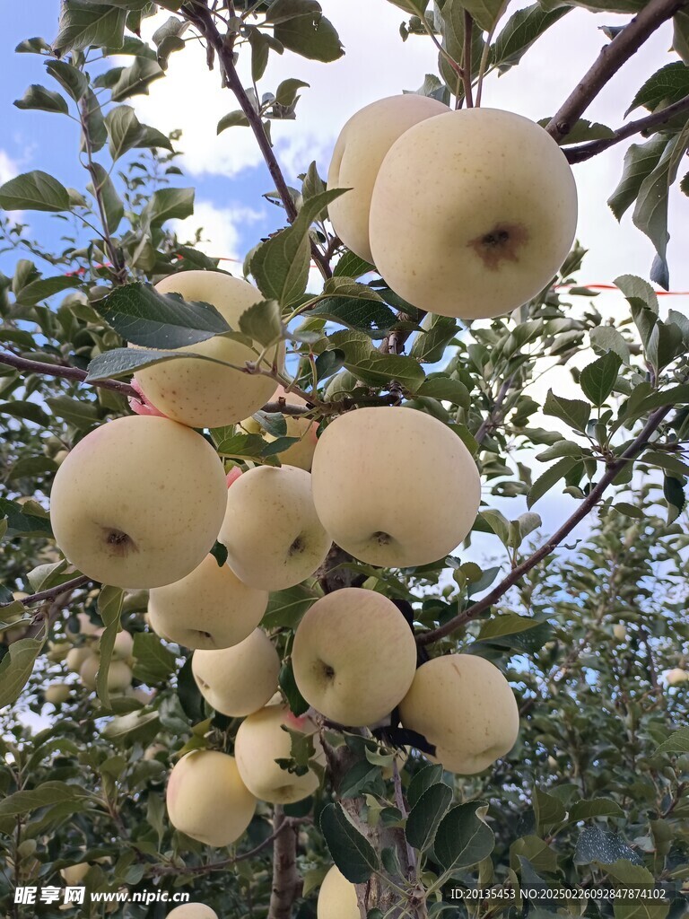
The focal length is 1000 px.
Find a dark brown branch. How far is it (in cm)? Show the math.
Location: (556, 536)
Edges: (420, 644), (672, 407)
Size in the image = √((672 − 420)² + (644 − 407)²) = 346 px
Real size ≈ 21.7 cm
Distance from the camera = focal length × real size ÷ size in the image = 1000 × 21.7 ÷ 346 = 62.7 cm
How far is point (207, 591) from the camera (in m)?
0.596
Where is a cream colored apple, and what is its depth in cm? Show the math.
Location: (472, 213)
Edges: (400, 295), (544, 131)
Size in the image = √((544 − 400)² + (295 − 131)²) = 218 px
Real size ≈ 9.4 cm
Distance from the camera = focal length × real size ÷ size in the image = 1000 × 9.4 ÷ 218 = 43.1 cm
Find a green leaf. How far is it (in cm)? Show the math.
Location: (159, 317)
Edges: (99, 306), (229, 330)
Size in the image = √((229 − 99)² + (330 − 306)²) = 132 px
Real size ≈ 5.5 cm
Distance from the camera = focal length × real size ÷ size in the image = 1000 × 5.5 ÷ 132 = 41.7 cm
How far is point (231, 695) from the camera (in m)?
0.716
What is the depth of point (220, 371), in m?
0.454
